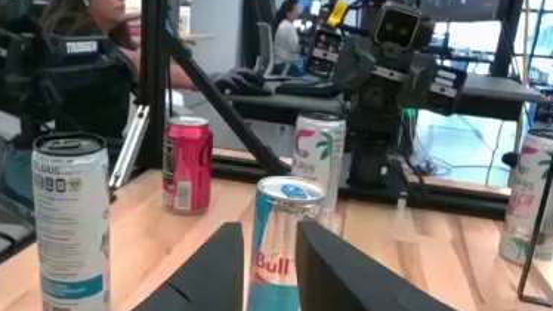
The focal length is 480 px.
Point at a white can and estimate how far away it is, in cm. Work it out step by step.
Position in the image: (315, 156)
Edge pixels: (291, 167), (340, 172)
Apparent size = √((340 − 291)² + (172 − 167)²) = 49 px
Actual size ≈ 5.6 cm
Distance from the camera = focal length × actual size / apparent size = 480 × 5.6 / 49 = 54.9 cm
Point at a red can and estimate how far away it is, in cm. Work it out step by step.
Position in the image: (188, 141)
Edge pixels: (185, 212), (189, 117)
Apparent size = √((189 − 185)² + (212 − 117)²) = 95 px
Actual size ≈ 12.3 cm
Distance from the camera = focal length × actual size / apparent size = 480 × 12.3 / 95 = 62.1 cm
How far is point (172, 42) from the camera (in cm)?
75.0
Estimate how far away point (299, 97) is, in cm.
120.8
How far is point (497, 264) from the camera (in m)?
0.564
